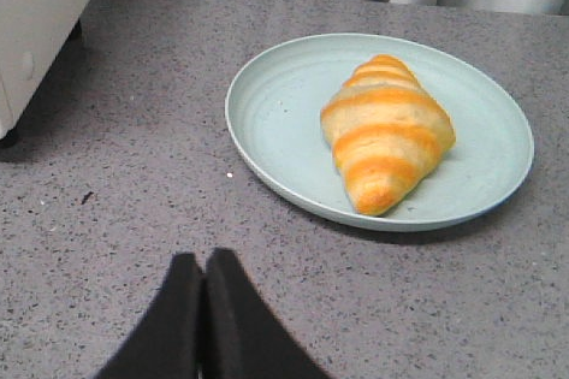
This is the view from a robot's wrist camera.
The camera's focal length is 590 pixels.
> Width across the bread at pixel (389, 135), please.
7.5 cm
> From the camera's point of view, is the plate at pixel (279, 93) or the bread at pixel (389, 135) farther away?
The plate
> How far apart are the bread at pixel (389, 135) and the plate at pixel (279, 93) in real space, point to point?
11.4 cm
